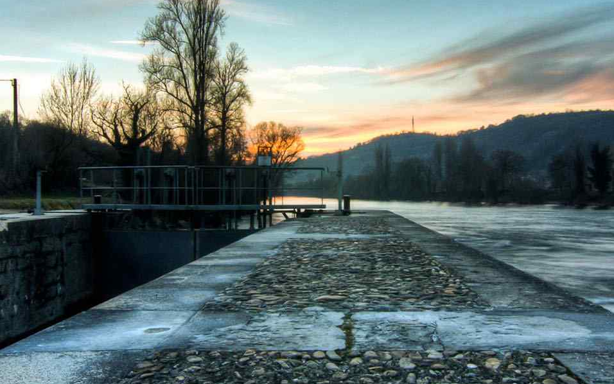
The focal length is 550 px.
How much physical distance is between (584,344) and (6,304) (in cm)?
923

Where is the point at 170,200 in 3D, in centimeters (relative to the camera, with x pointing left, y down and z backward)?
(536, 32, -2113)

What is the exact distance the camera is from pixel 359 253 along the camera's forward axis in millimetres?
8251

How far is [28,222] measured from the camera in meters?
10.4

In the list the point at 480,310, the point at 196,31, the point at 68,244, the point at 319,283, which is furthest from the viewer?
the point at 196,31

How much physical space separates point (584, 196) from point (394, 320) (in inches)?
2986

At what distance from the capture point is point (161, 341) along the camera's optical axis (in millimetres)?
3488

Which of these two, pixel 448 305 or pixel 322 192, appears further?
pixel 322 192

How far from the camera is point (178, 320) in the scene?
4065 millimetres

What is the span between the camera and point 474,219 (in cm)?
3866

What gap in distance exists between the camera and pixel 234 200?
16537 mm

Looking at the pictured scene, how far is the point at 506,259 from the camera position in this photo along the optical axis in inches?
563

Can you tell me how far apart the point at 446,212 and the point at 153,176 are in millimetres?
34000

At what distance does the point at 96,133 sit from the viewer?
1285 inches

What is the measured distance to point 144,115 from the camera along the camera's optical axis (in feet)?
97.3

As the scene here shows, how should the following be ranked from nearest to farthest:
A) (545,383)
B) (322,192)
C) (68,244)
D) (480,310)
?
(545,383) → (480,310) → (68,244) → (322,192)

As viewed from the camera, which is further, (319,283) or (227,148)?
(227,148)

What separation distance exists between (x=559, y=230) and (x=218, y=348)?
90.2 feet

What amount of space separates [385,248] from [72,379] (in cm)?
662

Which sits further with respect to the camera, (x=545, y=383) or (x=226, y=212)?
(x=226, y=212)

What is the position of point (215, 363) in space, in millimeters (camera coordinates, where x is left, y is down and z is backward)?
(514, 945, -3069)

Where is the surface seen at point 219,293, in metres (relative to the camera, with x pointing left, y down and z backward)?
(0.82, 0.94, -5.14)

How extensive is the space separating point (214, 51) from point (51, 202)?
10.7 m
